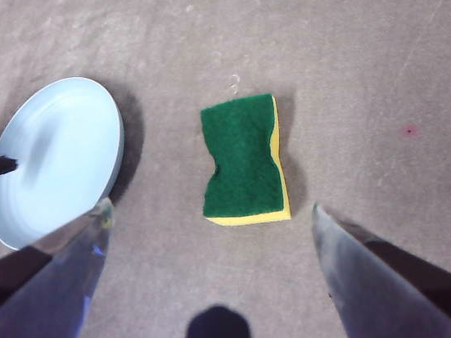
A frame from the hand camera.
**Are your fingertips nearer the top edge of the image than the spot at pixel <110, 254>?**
Yes.

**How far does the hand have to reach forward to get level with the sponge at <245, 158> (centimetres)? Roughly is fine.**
The sponge at <245, 158> is 16 centimetres ahead.

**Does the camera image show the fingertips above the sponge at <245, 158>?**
No.

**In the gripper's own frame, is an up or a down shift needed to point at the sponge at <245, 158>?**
The gripper should go down.

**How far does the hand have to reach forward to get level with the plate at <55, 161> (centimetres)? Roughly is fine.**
The plate at <55, 161> is 29 centimetres ahead.

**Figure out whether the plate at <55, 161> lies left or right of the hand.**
For the plate at <55, 161>, it's left.

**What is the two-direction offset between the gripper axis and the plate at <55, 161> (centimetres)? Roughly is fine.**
Move 19 centimetres left and 11 centimetres down.

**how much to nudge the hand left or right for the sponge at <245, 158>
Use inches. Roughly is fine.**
It's 1 inch to the right.

